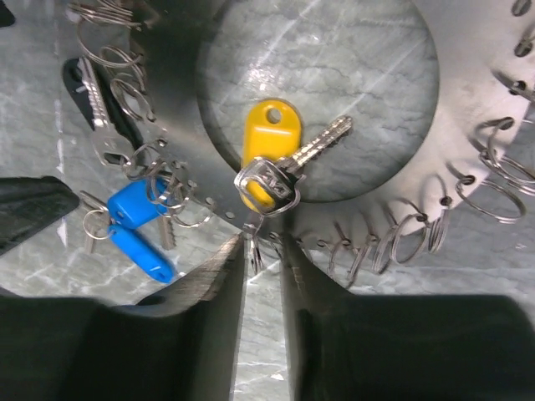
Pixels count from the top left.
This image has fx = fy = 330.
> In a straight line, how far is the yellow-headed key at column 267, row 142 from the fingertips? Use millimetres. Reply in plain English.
Something like 45 millimeters.
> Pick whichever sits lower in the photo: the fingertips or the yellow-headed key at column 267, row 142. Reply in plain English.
The fingertips are lower in the photo.
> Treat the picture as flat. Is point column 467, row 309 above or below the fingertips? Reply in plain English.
Point column 467, row 309 appears below the fingertips in the picture.
